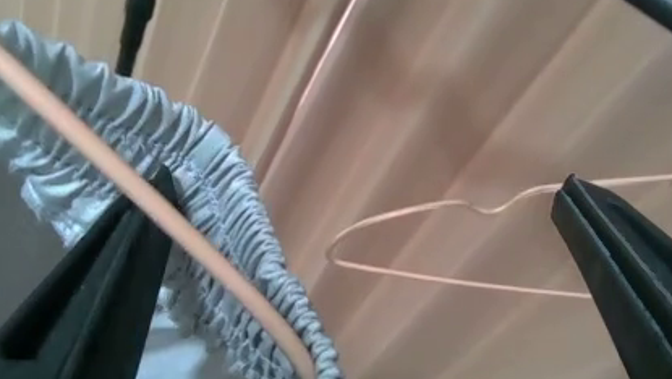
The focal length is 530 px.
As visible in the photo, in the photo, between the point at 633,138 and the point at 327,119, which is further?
the point at 327,119

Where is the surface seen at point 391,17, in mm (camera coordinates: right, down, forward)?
(71, -221, 684)

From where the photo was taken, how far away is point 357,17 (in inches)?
27.92

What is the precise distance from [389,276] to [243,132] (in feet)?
1.143

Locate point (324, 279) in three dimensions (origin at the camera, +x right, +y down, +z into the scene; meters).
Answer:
(-0.020, 0.159, 0.918)

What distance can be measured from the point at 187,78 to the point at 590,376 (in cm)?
79.6

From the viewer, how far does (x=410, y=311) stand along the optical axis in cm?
83.4

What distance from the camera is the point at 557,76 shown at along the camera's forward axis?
1.974ft

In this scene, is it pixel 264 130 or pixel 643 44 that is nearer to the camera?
pixel 643 44

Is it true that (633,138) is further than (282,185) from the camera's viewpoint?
No

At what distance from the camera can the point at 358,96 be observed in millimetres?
751

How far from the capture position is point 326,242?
2.901 ft

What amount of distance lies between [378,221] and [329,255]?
113 millimetres

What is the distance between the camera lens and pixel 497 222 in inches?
27.69

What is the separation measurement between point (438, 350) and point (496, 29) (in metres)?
0.493

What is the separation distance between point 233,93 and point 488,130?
1.421 ft

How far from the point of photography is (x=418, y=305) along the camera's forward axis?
32.33 inches

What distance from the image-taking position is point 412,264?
0.800 meters

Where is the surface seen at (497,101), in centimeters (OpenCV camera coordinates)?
(19.8, -10.8, 64.8)

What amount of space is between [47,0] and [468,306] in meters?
1.018

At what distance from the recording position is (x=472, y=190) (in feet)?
2.312
